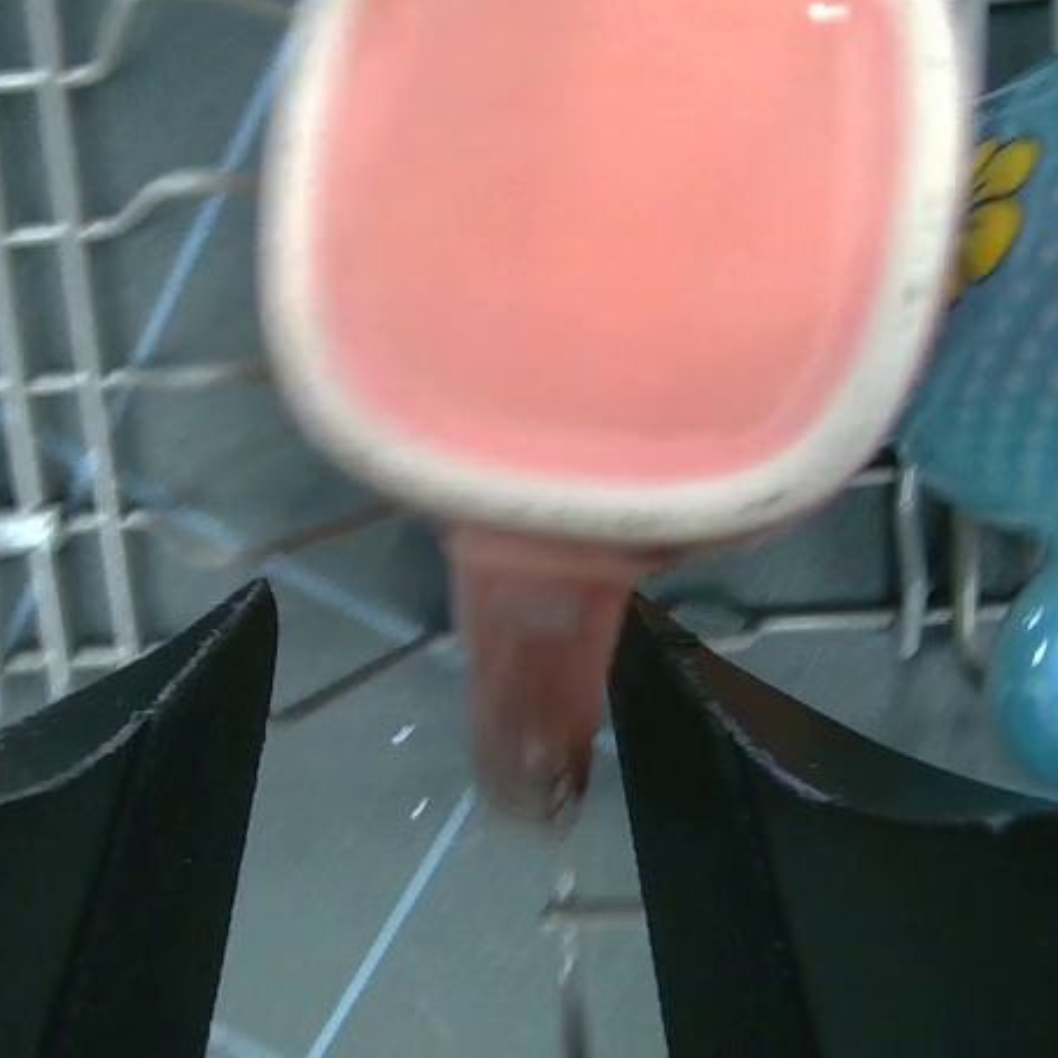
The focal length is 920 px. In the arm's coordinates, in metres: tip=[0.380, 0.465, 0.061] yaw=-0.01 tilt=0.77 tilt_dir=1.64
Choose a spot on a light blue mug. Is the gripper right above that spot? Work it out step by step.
Light blue mug: pixel (1049, 418)
Going straight down, the gripper lands at: (455, 568)
Gap right in the picture ≈ 0.082 m
Gap up in the picture ≈ 0.032 m
Picture right, in the arm's axes = (cos(yaw), sin(yaw)) = (cos(-0.01), sin(-0.01)) = (1.000, -0.010)
Picture up, in the arm's axes = (-sin(yaw), cos(yaw)) = (0.010, 1.000)
Move = gap right × picture right + gap up × picture up = 0.082 × (1.000, -0.010) + 0.032 × (0.010, 1.000) = (0.082, 0.031) m
Target = tip + move = (0.380, 0.465) + (0.082, 0.031) = (0.462, 0.496) m
Distance to move = √(0.082² + 0.031²) = 0.088 m
Lined up (within 0.02 m)? 0.088 ≥ 0.02, so no
